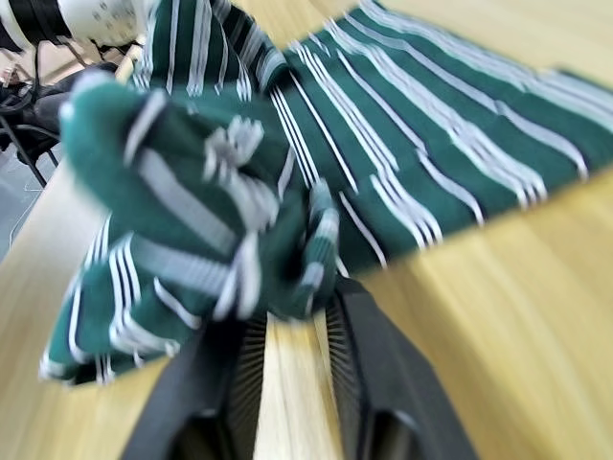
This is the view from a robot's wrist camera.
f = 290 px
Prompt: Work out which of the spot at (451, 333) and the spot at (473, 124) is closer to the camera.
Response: Of the two, the spot at (451, 333) and the spot at (473, 124), the one nearest the camera is the spot at (451, 333).

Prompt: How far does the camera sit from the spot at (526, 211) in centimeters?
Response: The image puts the spot at (526, 211) at a depth of 12.2 cm.

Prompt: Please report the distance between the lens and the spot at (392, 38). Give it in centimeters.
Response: From where the picture was taken, the spot at (392, 38) is about 24.1 cm away.

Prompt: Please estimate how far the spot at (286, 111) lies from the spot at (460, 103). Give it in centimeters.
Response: Measured in 3D, the distance from the spot at (286, 111) to the spot at (460, 103) is 12.1 cm.

